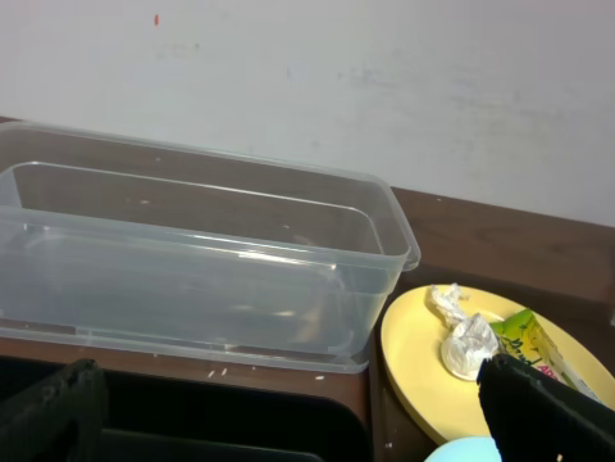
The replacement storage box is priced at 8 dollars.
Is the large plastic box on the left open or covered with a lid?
The box is open at the top, with no lid on it.
Could you figure out which of the crumpled white scrap at (460, 336) and the brown table at (518, 244) is farther away?
the brown table
Between the yellow plate at (415, 359) and the black tray at (223, 430), what's the distance in mm?
160 millimetres
Please report the distance between the lens and the point at (237, 184). In mm, please.
367 millimetres
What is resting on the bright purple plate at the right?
The plate is yellow, not purple; it holds a crumpled white scrap and a green packet.
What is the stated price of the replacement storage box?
8 dollars
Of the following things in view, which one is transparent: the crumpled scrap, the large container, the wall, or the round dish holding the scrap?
Container
Depth of the white wall at (391, 77) from the viewer in mm?
553 millimetres
